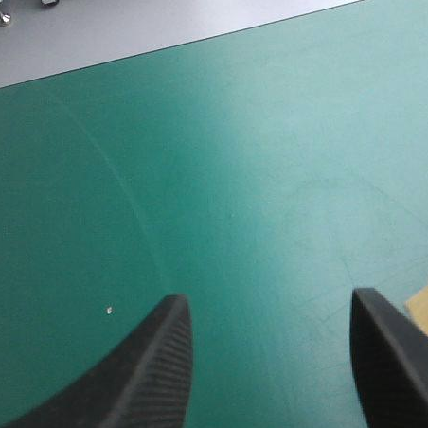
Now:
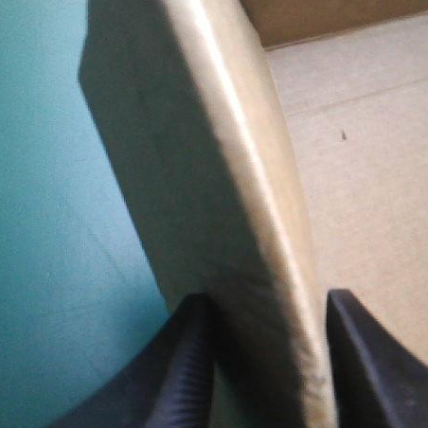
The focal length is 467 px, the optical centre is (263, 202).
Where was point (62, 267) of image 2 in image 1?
[393, 232]
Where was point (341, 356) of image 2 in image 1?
on the gripper
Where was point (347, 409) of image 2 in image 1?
on the gripper
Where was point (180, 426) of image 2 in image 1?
on the gripper
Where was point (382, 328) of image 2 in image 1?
on the gripper
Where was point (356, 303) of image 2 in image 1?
on the gripper
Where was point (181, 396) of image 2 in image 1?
on the gripper
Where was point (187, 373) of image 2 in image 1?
on the gripper
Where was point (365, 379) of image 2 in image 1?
on the gripper
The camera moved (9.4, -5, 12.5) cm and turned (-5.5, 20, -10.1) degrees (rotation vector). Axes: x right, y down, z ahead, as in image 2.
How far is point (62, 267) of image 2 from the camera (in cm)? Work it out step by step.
In image 1: (393, 232)
Lens distortion: small
Without the rotation = (393, 232) rotated by (5.5, -20, 10.1) degrees = (224, 194)
Disparity in x = 224 - 62 = 162 px
Pixels from centre = 224 - 263 = -39 px
Depth = (focal length * move right - pixels from centre * move ahead) / disparity = (467 * 9.4 - (-39) * 12.5) / 162 = (4389.8 - (-487.5)) / 162 = 4877.3 / 162 = 30.1 cm
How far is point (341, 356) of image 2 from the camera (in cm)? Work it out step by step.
In image 1: it moves with the camera, so can't triangulate
Depth by eye: about 9.8 cm
